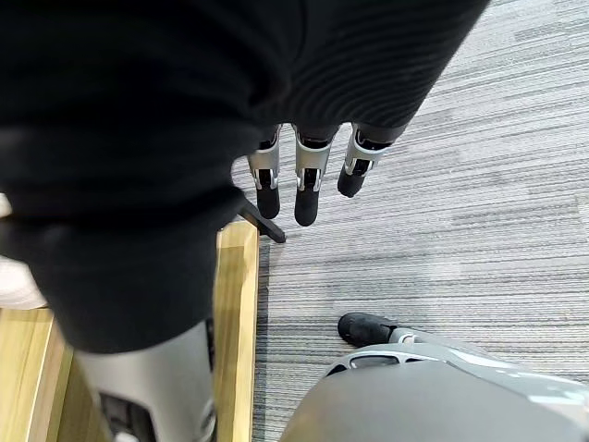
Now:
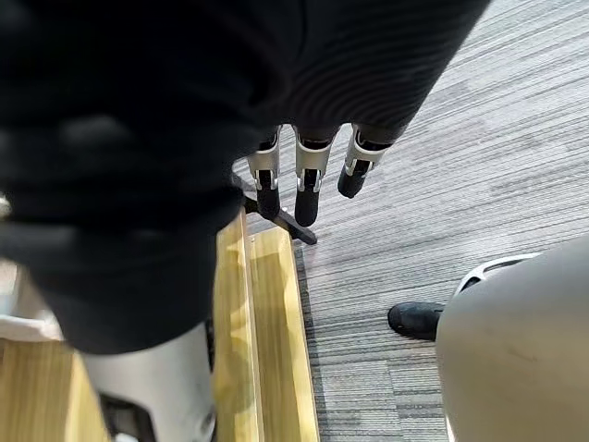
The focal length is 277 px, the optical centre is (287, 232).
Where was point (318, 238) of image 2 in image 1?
[287, 237]
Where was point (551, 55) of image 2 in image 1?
[533, 100]
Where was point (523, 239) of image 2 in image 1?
[473, 270]
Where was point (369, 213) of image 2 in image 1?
[339, 221]
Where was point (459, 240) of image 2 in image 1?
[415, 261]
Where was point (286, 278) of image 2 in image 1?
[246, 273]
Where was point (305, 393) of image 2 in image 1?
[245, 388]
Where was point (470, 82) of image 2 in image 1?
[455, 111]
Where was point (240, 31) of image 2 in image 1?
on the gripper
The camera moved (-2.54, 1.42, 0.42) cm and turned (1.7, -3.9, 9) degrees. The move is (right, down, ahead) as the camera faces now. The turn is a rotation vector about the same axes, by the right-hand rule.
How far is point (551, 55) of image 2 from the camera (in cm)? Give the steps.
Match in image 1: (533, 100)
Lens distortion: too large to triangulate
Depth ~ 50.6 cm
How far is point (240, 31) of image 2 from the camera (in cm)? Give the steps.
Match in image 1: it moves with the camera, so can't triangulate
Depth ~ 4.1 cm
